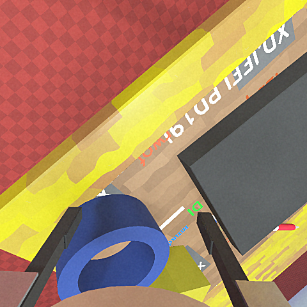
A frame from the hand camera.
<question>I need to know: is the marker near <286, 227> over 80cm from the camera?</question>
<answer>no</answer>
